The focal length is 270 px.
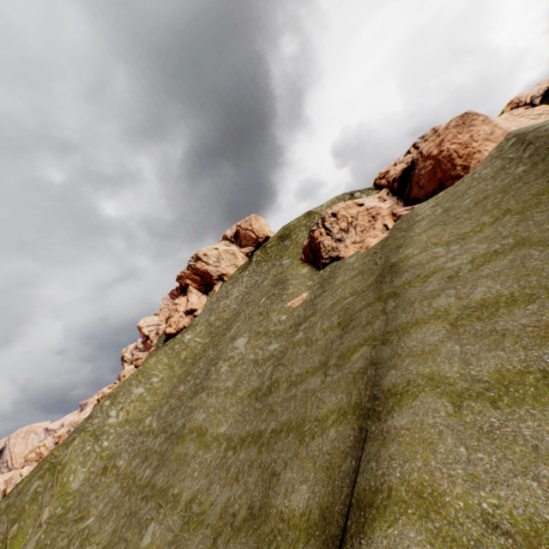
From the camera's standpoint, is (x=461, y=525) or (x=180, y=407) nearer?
(x=461, y=525)

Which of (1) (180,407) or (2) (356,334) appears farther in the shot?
(1) (180,407)

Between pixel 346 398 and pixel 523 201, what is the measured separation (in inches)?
469

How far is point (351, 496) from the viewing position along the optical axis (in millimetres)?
6711

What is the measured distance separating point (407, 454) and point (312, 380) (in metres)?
7.45

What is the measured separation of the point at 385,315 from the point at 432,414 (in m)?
6.33

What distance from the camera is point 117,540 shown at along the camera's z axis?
14.3 meters

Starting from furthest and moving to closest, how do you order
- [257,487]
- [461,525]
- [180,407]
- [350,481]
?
1. [180,407]
2. [257,487]
3. [350,481]
4. [461,525]

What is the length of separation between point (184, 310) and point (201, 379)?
39295mm

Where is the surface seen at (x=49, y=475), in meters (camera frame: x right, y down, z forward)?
(-19.33, 17.27, 23.56)

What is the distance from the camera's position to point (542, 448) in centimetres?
498

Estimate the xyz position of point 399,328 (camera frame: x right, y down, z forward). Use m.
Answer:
(5.01, 2.15, 11.02)

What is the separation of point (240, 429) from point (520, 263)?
48.8 feet

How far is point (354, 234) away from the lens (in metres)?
30.4

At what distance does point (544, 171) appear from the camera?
1284cm

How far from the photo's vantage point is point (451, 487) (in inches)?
201

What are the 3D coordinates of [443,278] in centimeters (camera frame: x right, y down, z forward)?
(719, 16, 1170)

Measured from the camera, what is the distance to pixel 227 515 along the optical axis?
10367mm

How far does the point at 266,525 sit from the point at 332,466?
2.83 metres

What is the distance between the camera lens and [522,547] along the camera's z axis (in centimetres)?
405

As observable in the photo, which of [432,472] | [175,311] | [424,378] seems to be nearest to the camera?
[432,472]

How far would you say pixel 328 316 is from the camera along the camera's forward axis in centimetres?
1848
